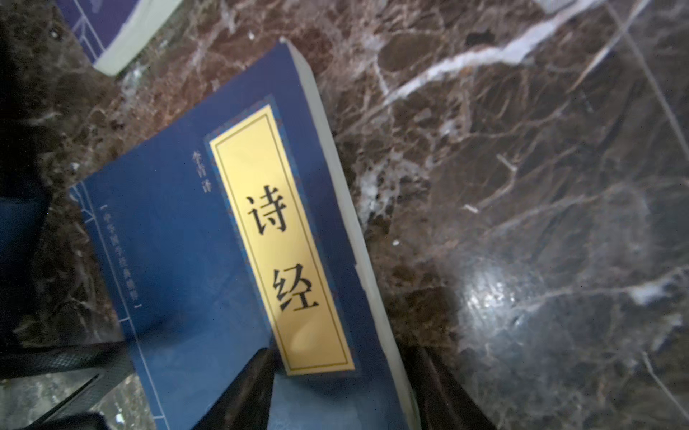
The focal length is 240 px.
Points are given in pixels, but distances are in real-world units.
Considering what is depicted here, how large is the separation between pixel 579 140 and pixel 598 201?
2.0 cm

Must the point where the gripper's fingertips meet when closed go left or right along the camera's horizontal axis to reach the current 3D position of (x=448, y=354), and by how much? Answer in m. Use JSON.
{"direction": "right", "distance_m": 0.041}

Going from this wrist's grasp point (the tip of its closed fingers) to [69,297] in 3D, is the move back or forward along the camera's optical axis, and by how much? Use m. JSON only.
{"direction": "forward", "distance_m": 0.044}

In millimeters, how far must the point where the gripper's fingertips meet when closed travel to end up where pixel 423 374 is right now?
31

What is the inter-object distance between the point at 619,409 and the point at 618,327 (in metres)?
0.027

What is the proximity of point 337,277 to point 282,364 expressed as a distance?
1.53 inches

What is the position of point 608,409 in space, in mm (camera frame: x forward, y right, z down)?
(83, 92, 60)

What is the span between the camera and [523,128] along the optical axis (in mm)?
81

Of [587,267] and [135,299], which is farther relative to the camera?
[135,299]

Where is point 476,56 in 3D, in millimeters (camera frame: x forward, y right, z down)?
(82, 46, -52)

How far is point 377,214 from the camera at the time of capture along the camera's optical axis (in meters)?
0.094

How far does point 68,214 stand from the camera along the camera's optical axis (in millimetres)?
133

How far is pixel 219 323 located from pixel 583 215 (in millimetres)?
136

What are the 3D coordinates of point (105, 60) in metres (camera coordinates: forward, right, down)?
(0.112, -0.109, -0.070)

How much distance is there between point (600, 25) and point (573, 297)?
0.264 feet

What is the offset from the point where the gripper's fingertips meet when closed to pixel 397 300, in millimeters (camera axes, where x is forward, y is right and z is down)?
(1, 22, -21)

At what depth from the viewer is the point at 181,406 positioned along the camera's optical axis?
10.8 cm

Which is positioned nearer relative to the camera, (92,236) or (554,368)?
(554,368)

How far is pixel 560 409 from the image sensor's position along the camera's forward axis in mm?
86

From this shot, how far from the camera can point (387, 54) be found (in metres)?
0.088

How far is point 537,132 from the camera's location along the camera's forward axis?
8.0 centimetres

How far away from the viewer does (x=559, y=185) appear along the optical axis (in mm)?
80

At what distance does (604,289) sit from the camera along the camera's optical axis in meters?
0.080

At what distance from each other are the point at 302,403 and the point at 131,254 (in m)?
0.094

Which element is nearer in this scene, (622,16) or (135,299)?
(622,16)
